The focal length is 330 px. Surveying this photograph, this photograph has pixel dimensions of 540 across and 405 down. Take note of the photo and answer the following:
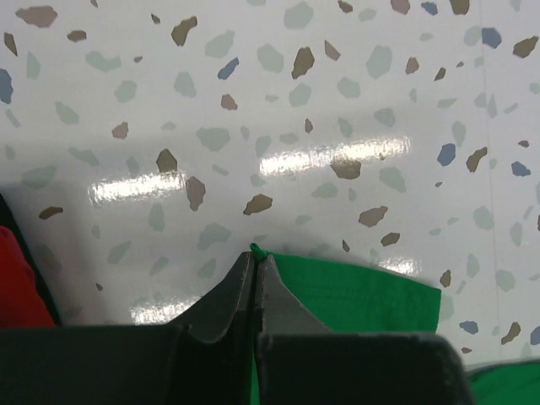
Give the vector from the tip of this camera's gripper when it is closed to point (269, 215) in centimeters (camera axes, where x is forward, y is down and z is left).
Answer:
(6.3, -1.8, -0.4)

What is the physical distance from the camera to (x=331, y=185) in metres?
0.213

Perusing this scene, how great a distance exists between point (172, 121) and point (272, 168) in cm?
6.7

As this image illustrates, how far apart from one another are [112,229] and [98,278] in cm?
3.2

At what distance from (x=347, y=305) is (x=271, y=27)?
183 millimetres

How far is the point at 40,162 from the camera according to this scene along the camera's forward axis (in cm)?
19.2

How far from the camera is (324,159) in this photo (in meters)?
0.211

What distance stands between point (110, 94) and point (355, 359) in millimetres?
208

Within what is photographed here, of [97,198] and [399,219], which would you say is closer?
[97,198]

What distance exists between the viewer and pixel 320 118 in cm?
20.8

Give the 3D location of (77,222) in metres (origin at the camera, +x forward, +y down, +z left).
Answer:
(0.198, 0.010, 0.120)

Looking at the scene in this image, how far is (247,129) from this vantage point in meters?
0.203

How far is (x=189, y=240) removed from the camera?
0.207 m

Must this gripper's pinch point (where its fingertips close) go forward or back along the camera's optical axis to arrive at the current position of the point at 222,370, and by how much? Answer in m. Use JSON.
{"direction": "back", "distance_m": 0.099}

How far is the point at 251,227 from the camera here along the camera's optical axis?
210 mm

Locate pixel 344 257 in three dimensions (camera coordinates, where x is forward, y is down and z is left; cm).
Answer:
(22.0, 3.5, -4.6)

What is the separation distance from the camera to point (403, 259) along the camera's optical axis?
8.85 inches

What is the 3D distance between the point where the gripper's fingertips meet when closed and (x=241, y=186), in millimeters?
70

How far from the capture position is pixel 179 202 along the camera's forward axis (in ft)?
0.668

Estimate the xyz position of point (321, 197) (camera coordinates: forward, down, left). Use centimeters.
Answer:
(21.3, -0.5, -2.9)

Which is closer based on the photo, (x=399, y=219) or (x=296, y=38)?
(x=296, y=38)

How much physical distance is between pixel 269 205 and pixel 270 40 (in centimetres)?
10.1

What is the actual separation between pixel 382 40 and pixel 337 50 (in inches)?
1.18

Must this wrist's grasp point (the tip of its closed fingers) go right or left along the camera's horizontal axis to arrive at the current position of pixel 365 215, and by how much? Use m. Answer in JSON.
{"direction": "right", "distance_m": 0.068}
